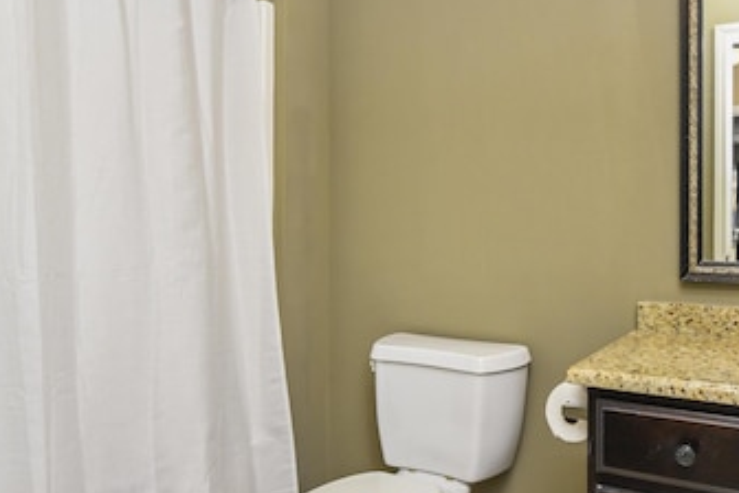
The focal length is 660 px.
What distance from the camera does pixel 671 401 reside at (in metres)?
1.16

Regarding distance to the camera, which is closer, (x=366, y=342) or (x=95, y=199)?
(x=95, y=199)

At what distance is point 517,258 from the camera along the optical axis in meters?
1.91

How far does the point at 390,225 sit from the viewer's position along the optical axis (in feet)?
7.11

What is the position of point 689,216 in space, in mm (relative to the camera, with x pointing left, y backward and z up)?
(-818, -1583, 75)

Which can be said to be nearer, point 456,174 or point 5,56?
point 5,56

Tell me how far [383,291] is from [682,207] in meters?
0.99

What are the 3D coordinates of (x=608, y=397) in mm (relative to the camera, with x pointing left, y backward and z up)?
(-462, -1229, -290)

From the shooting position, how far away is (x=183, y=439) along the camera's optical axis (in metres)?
1.87

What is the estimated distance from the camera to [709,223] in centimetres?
157

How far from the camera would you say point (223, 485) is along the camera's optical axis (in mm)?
1969

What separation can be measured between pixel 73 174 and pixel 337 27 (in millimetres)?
1015

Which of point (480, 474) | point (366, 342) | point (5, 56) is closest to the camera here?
point (5, 56)

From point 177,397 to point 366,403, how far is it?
643mm

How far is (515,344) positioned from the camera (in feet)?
6.27

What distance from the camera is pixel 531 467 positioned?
1915 mm

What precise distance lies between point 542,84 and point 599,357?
2.82 feet

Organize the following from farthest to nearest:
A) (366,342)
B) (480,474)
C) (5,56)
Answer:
(366,342) > (480,474) > (5,56)

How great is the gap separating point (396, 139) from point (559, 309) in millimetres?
755

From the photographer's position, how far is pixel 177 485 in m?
1.87

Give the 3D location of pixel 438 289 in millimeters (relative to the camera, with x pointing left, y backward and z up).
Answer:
(-226, -2068, -133)

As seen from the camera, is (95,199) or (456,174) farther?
(456,174)

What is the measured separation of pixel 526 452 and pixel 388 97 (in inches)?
46.6
